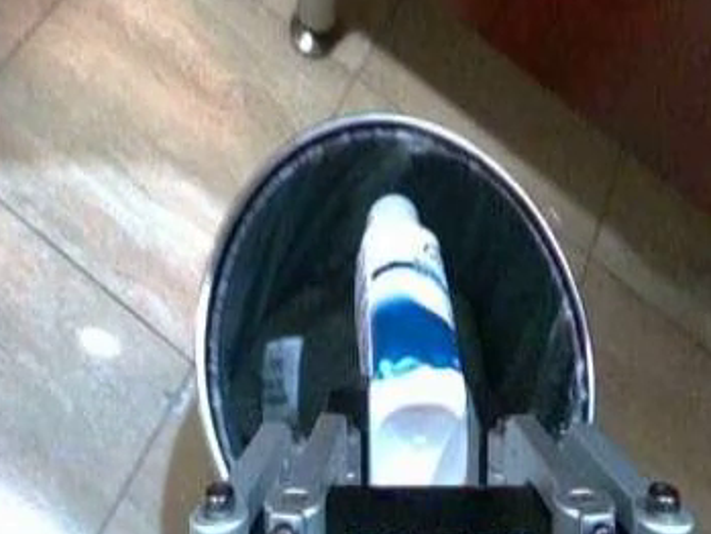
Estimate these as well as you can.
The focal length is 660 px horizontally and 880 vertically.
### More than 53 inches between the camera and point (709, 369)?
No.

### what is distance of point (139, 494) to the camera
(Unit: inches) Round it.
Around 24 inches.

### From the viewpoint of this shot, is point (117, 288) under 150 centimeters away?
Yes.

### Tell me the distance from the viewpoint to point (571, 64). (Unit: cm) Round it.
Roughly 52 centimeters.

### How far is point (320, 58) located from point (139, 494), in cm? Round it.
Best guess: 39 centimeters.

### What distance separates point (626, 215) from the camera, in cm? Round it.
76 centimeters or so.

